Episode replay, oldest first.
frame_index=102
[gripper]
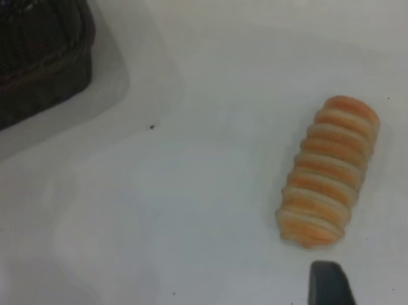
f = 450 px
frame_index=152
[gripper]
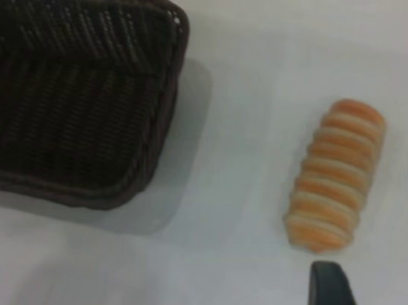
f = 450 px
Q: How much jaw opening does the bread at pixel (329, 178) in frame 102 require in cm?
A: Around 6cm.
